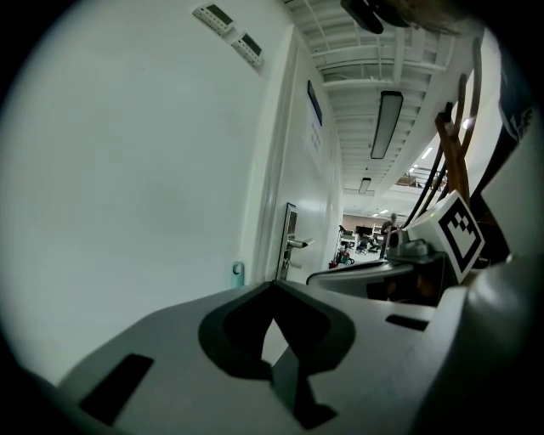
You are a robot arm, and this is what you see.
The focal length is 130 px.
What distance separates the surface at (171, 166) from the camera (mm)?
The surface at (171, 166) sits about 131 millimetres away.

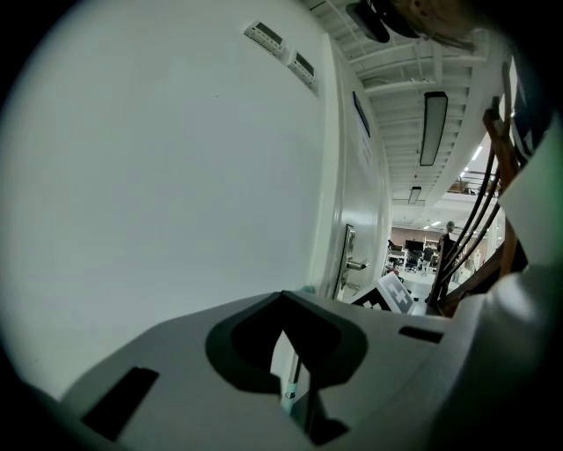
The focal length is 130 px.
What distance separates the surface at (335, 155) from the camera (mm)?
The surface at (335, 155) sits about 262 millimetres away.

